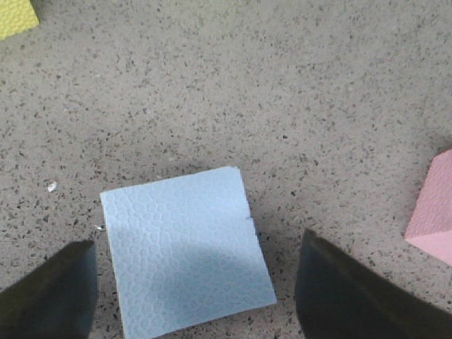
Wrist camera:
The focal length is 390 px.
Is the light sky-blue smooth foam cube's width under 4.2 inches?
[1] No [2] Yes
2
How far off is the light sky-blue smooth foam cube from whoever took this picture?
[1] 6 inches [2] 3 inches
1
